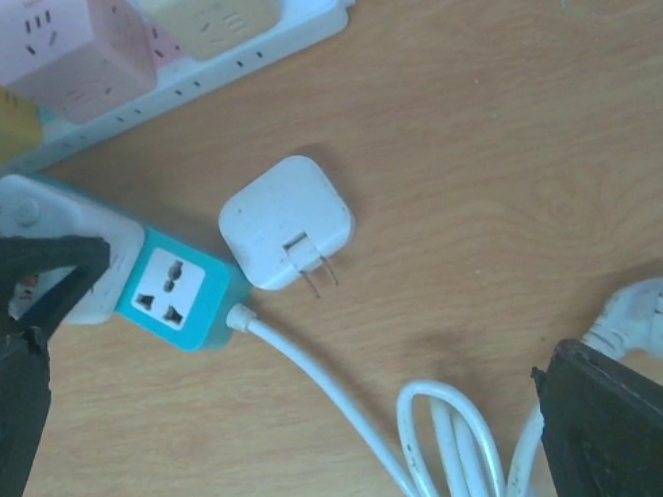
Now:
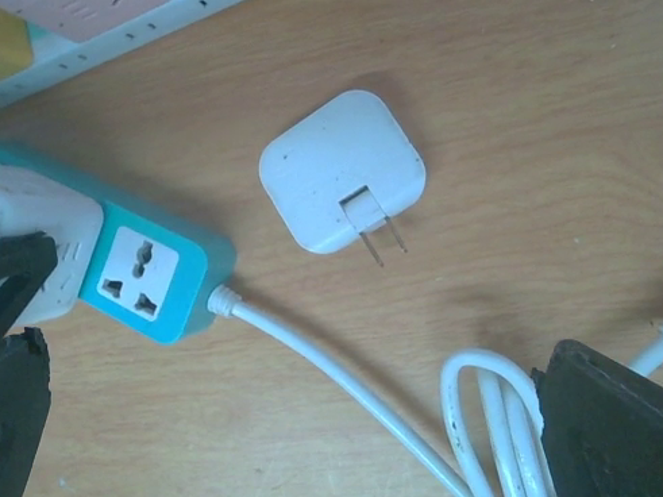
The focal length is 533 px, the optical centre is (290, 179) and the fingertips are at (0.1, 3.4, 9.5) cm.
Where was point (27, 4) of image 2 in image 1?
[39, 92]
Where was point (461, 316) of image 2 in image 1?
[388, 342]
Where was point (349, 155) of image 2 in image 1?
[290, 208]
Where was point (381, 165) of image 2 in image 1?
[316, 215]
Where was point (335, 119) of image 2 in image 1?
[279, 179]
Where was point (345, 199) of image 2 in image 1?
[287, 243]
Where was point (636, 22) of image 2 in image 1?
[510, 97]
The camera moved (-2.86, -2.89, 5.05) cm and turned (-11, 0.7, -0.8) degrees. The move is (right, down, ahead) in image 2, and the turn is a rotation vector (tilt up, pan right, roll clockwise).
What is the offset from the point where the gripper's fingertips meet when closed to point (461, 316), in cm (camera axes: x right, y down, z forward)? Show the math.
Same point in image 1: (388, 342)
Lens distortion: small
With the camera's turn undone = (388, 342) rotated by (11, -0.7, 0.8) degrees = (376, 236)
Disparity in x = 376 - 461 = -85 px
Pixels from centre = 376 - 290 = 86 px
Depth = (focal length * move right - pixels from centre * move ahead) / disparity = (533 * (-2.86) - 86 * 5.05) / (-85) = (-1524.38 - 434.3) / (-85) = -1958.68 / (-85) = 23.0 cm
Right of the camera = (x - centre x) * depth / focal length = (461 - 290) * 23.0 / 533 = 7.4 cm
Down from the camera = (y - centre y) * depth / focal length = (316 - 179) * 23.0 / 533 = 5.9 cm
Offset = (right, down, depth) - fingertips = (7.4, 5.9, 23.0) - (0.1, 3.4, 9.5) = (7.3, 2.5, 13.5) cm
Would the fingertips close on that exact spot? no
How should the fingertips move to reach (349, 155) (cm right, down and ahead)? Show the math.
Same point in image 1: (290, 208)
Lens distortion: small
With the camera's turn undone = (290, 208) rotated by (11, -0.7, 0.8) degrees = (284, 105)
Disparity in x = 284 - 349 = -65 px
Pixels from centre = 284 - 290 = -6 px
Depth = (focal length * move right - pixels from centre * move ahead) / disparity = (533 * (-2.86) - (-6) * 5.05) / (-65) = (-1524.38 - (-30.3)) / (-65) = -1494.08 / (-65) = 23.0 cm
Right of the camera = (x - centre x) * depth / focal length = (349 - 290) * 23.0 / 533 = 2.5 cm
Down from the camera = (y - centre y) * depth / focal length = (155 - 179) * 23.0 / 533 = -1.0 cm
Offset = (right, down, depth) - fingertips = (2.5, -1.0, 23.0) - (0.1, 3.4, 9.5) = (2.4, -4.4, 13.5) cm
Would the fingertips close on that exact spot? no
